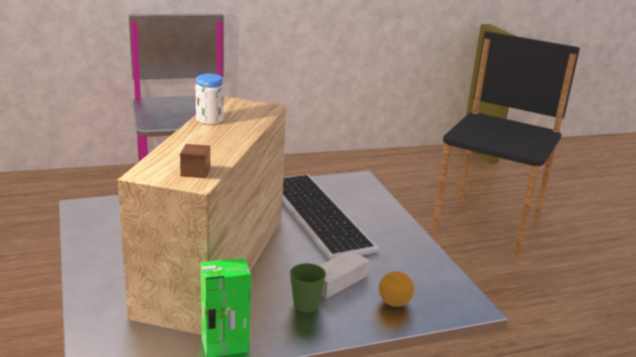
[request] distance from the cup near (306, 291) to the cube near (195, 161) in metres? Reply in plain English.
[reply] approx 0.36 m
[request] How far away does the cube near (195, 161) sit from the point where this was shot in metres? Reply in plain English.
[reply] I'd say 1.29 m.
[request] How far does the camera sit from the box near (226, 307) in metres? Reply in plain English.
[reply] About 1.29 m from the camera.
